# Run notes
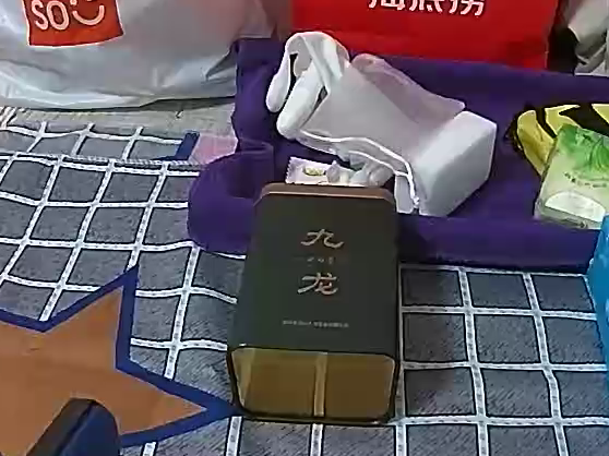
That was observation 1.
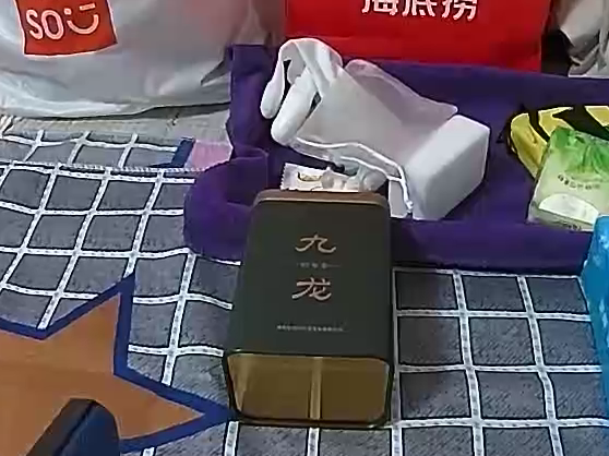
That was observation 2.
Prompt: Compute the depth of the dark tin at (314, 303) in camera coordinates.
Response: The depth is 32.2 centimetres.

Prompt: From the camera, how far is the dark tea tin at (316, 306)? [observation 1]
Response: The camera is 31.5 centimetres from the dark tea tin at (316, 306).

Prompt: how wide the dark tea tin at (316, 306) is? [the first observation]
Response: 7.9 centimetres, roughly.

